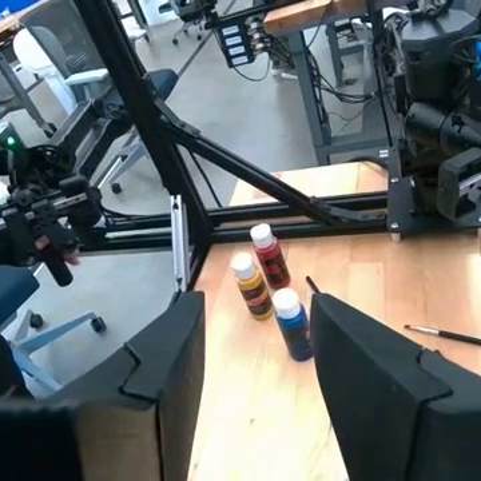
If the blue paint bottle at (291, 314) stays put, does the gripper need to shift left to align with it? No.
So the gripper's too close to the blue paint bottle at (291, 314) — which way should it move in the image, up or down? up
